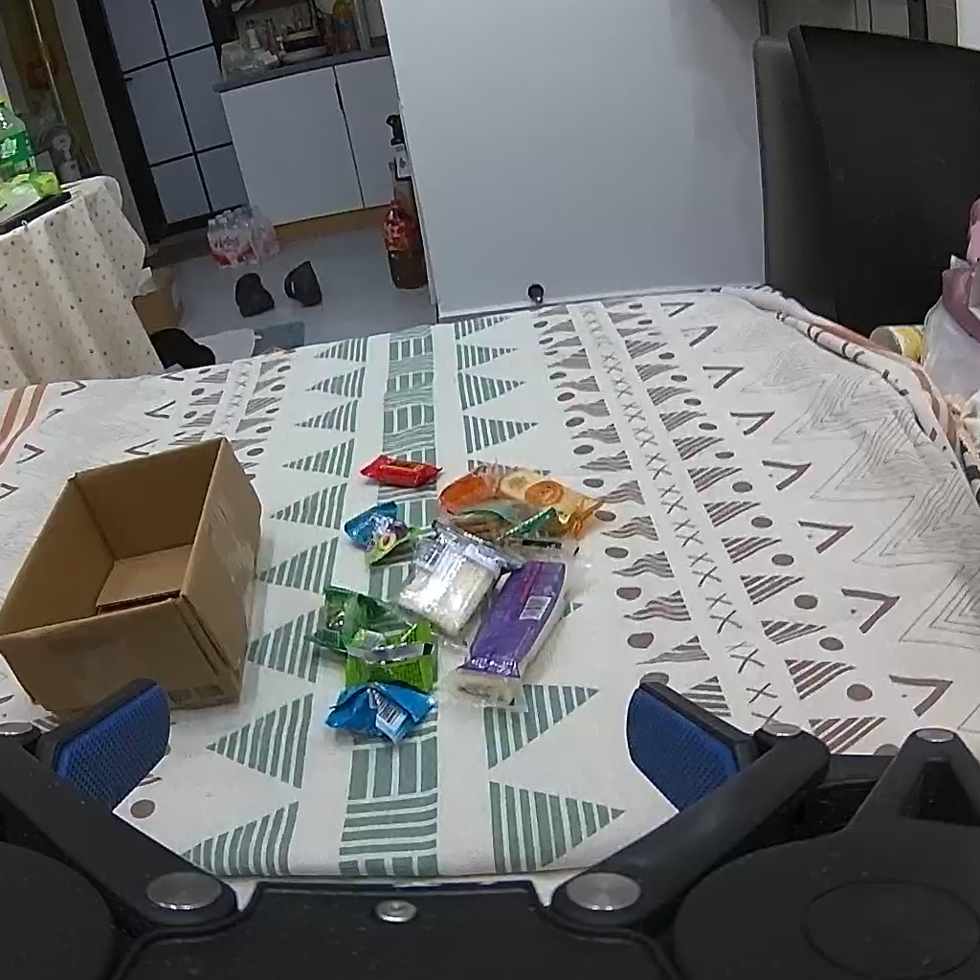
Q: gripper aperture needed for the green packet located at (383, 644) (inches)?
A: 3.3 in.
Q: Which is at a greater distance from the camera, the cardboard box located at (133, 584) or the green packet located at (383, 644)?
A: The cardboard box.
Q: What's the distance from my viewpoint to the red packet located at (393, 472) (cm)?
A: 62.9 cm.
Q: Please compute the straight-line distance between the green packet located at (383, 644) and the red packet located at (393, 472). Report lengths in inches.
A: 8.5 in.
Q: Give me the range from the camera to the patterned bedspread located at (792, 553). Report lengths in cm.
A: 45.6 cm.
